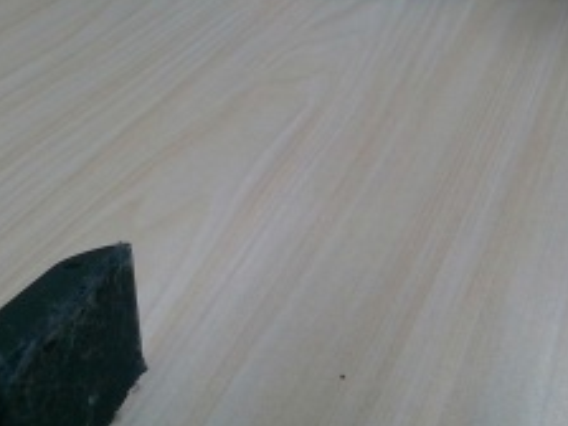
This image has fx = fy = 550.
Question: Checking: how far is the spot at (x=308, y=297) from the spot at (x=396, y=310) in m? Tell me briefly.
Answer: Around 0.029 m.

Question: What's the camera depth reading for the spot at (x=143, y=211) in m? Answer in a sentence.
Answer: I'd say 0.207 m.

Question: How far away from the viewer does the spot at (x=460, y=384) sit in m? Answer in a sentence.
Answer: Its depth is about 0.153 m.

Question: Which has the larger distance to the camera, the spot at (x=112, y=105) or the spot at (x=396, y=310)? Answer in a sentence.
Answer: The spot at (x=112, y=105) is the more distant one.

